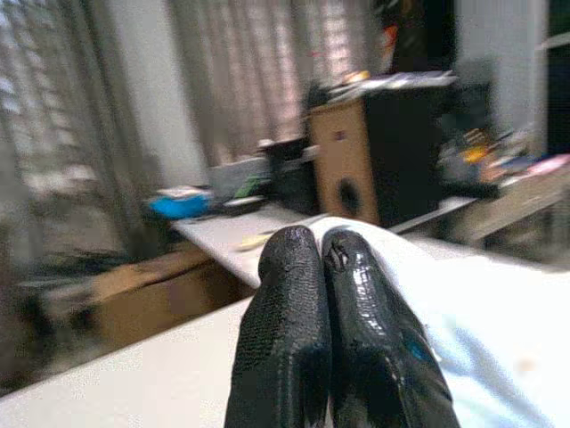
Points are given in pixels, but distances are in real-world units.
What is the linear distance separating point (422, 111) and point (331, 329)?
938mm

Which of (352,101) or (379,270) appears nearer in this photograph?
(379,270)

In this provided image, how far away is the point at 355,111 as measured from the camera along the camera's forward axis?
33.66 inches

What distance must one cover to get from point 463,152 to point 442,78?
27.7 centimetres

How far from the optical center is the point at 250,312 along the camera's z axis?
6.8 cm

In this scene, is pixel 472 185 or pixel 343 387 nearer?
pixel 343 387

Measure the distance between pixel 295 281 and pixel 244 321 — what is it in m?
0.012

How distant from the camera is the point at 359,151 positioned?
87.9 cm

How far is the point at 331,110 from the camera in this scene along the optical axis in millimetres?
933

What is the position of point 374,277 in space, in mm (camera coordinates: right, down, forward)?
(18, 13, 71)

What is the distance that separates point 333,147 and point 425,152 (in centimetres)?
23.5

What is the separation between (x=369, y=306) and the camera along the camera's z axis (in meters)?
0.064

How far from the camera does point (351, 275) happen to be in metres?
0.071

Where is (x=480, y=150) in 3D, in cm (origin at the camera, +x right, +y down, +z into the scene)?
(58.8, -19.0, 106.6)

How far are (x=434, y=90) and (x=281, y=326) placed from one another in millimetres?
980

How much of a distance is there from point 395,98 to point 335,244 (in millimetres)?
868

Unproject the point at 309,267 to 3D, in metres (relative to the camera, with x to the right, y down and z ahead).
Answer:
(0.005, 0.011, 0.073)

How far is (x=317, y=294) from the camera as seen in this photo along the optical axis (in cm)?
6.7

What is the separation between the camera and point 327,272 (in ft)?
0.255

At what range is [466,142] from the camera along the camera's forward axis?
3.560 feet
